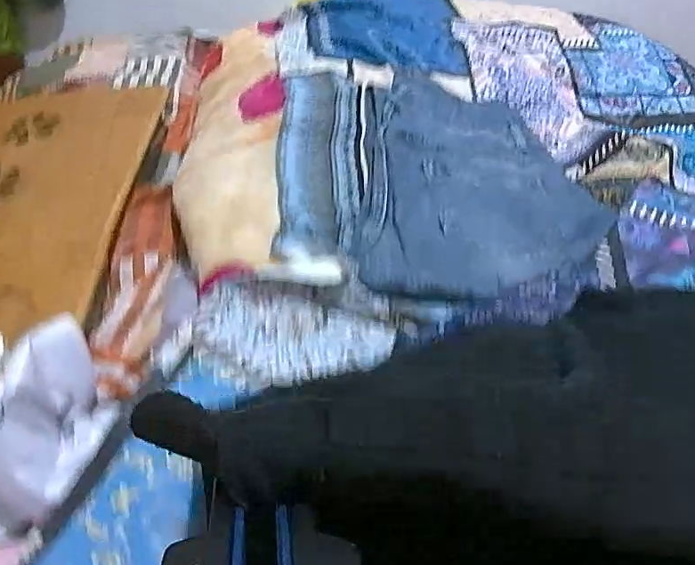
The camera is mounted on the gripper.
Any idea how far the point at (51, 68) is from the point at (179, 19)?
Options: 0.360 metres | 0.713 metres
0.713 metres
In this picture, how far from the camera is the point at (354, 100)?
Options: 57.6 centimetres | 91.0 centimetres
57.6 centimetres
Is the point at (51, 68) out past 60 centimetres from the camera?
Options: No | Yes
Yes
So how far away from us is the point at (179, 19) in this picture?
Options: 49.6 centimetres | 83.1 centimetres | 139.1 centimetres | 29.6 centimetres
139.1 centimetres
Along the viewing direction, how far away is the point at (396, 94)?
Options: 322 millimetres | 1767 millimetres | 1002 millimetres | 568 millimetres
568 millimetres
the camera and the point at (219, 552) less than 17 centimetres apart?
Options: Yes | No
Yes
